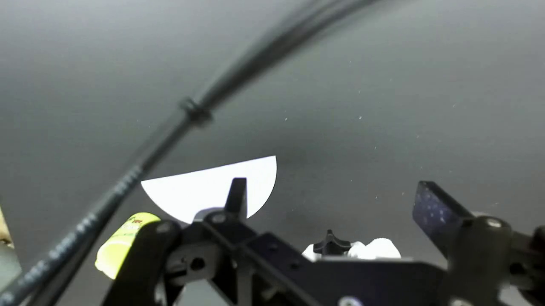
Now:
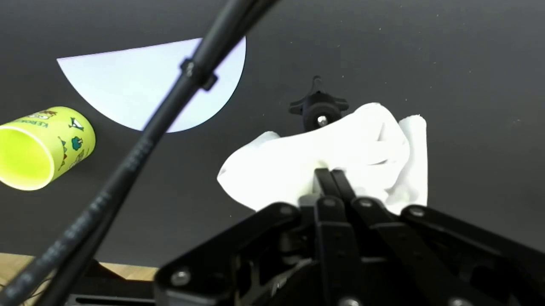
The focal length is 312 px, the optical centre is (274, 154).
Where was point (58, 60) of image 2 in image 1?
[142, 182]
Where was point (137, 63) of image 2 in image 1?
[198, 181]
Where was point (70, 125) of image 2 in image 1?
hidden
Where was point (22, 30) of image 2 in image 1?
[117, 164]
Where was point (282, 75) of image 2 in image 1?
[305, 182]
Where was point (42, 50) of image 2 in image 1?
[130, 176]
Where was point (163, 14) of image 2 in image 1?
[216, 148]
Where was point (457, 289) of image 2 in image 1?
on the gripper
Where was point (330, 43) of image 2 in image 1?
[339, 158]
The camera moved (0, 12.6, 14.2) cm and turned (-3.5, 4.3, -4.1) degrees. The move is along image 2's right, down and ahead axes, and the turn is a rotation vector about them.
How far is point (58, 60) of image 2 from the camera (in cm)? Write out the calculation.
In image 1: (142, 182)
Lens distortion: small
With the camera's turn undone = (142, 182) rotated by (3.5, -4.3, 4.1) degrees = (113, 153)
Disparity in y = 153 - 60 = 93 px
Pixels from centre = 153 - 154 = -1 px
Depth = (focal length · move down - pixels from centre · move ahead) / disparity = (312 · 12.6 - (-1) · 14.2) / 93 = (3931.2 - (-14.2)) / 93 = 3945.4 / 93 = 42.4 cm
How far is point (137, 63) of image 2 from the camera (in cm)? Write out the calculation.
In image 1: (198, 181)
Lens distortion: small
With the camera's turn undone = (198, 181) rotated by (3.5, -4.3, 4.1) degrees = (172, 156)
Disparity in y = 156 - 63 = 93 px
Pixels from centre = 156 - 154 = 2 px
Depth = (focal length · move down - pixels from centre · move ahead) / disparity = (312 · 12.6 - 2 · 14.2) / 93 = (3931.2 - 28.4) / 93 = 3902.8 / 93 = 42.0 cm
